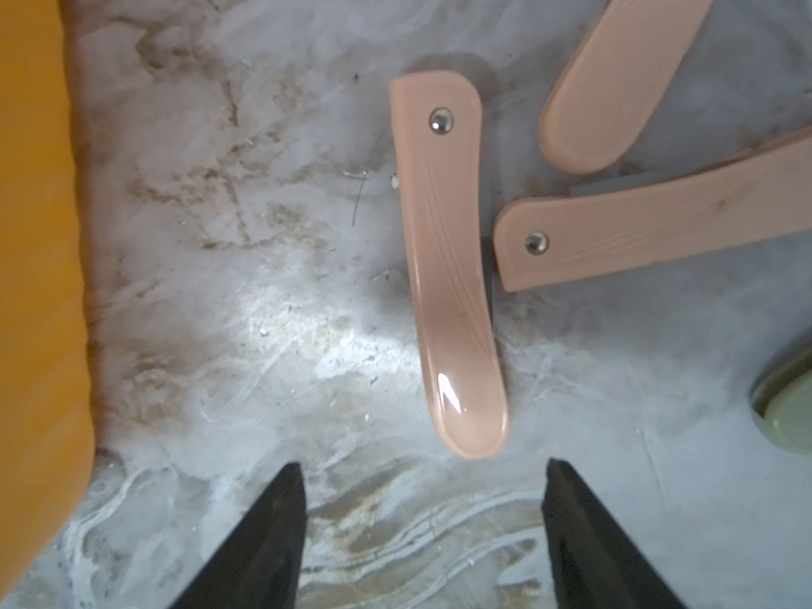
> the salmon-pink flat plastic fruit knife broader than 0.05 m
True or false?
False.
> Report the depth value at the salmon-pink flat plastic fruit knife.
Along the camera's viewing axis, the salmon-pink flat plastic fruit knife is 0.111 m out.
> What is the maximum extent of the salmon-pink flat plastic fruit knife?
The physical length of the salmon-pink flat plastic fruit knife comes to roughly 0.099 m.
